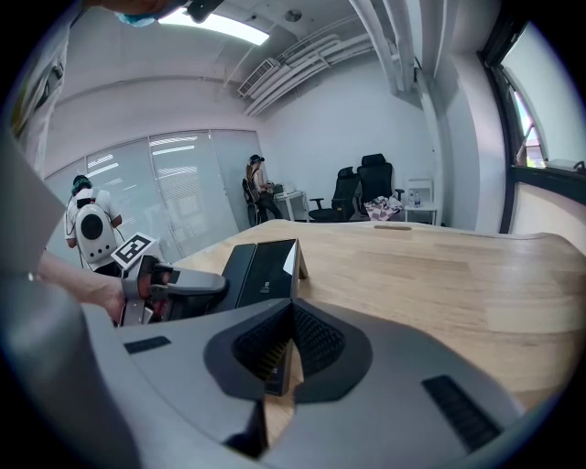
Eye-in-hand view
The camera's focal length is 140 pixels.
What's the straight distance from the point at (316,210) over to the person near (256,188)?
[a] 1.12 meters
[b] 0.41 meters
[c] 0.68 meters
-> a
What's the straight distance from the point at (192,123) over to the handset near (237,270)?
[a] 5.42 meters
[b] 1.86 meters
[c] 3.17 meters
[d] 1.09 meters
-> c
What's the straight distance from the point at (229,190) over to the point at (408,204)?
[a] 2.07 meters
[b] 6.13 meters
[c] 4.27 meters
[d] 2.97 meters
-> d
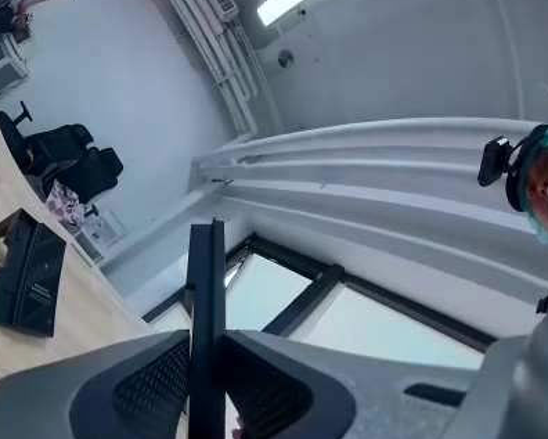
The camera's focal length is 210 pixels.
What's the straight distance from the point at (226,56) over to the point at (349,339)?
[a] 13.59 meters
[b] 6.38 meters
[c] 28.95 meters
[d] 3.00 meters
-> d
What's the straight distance from the point at (172,164) over to the point at (281,140)?
[a] 3.58 meters
[b] 1.68 meters
-> b
What's the straight distance from the point at (139,290) over to the point at (147,137)?
[a] 0.21 meters
[b] 1.82 meters
[c] 0.89 meters
[d] 0.44 meters
-> b
